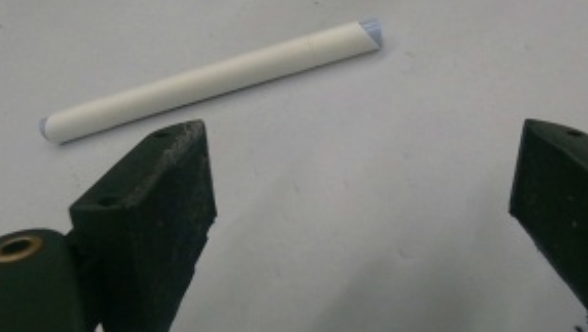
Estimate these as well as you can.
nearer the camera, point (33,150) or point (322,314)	point (322,314)
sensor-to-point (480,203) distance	12.6 cm
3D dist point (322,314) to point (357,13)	13.2 cm
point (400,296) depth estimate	11.8 cm
